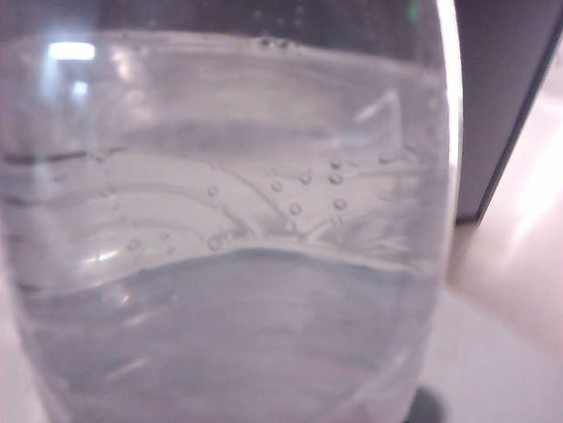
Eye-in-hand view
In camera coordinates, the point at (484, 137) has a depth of 2.14 meters.
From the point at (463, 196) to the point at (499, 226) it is 0.37 meters.
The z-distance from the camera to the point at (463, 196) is 2.32 meters.
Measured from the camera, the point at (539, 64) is 2.08 meters away.
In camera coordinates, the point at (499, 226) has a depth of 2.47 meters.
